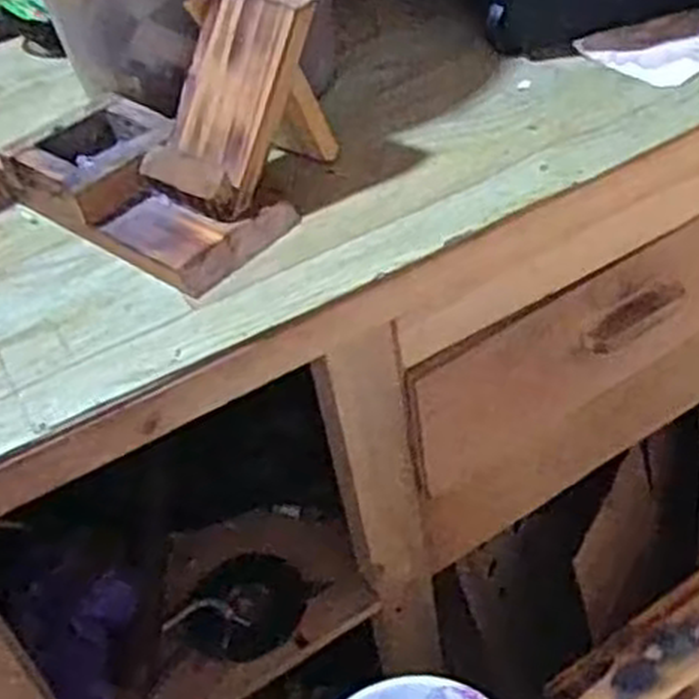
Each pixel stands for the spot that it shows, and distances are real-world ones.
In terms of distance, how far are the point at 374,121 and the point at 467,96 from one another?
0.082 meters

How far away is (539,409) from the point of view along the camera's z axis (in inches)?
30.24

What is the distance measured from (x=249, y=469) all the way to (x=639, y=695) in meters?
0.385

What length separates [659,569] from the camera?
1.043 meters

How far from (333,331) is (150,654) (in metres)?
0.344

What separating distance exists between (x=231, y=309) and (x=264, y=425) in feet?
0.934

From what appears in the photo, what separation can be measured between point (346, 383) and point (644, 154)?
0.886 ft

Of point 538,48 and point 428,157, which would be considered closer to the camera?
point 428,157

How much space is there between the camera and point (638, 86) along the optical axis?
72.5cm

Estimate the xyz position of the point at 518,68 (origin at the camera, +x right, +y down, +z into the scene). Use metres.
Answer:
(0.140, -0.234, 0.767)

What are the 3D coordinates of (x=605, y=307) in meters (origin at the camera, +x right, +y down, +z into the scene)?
(0.201, -0.033, 0.731)

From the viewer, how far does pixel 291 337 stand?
59.3cm

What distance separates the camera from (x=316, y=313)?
59.5 centimetres

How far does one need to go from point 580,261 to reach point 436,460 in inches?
7.40

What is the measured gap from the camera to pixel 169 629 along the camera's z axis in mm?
807

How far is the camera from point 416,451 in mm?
718

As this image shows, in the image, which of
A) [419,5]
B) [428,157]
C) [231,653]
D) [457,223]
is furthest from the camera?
[419,5]

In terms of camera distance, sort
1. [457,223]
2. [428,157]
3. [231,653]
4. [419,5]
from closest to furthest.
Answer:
[457,223]
[428,157]
[231,653]
[419,5]

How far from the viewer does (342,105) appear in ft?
2.486

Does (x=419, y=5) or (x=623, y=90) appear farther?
(x=419, y=5)

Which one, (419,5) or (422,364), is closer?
(422,364)

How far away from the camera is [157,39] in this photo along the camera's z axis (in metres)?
0.709

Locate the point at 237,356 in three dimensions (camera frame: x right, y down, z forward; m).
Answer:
(-0.066, 0.004, 0.580)
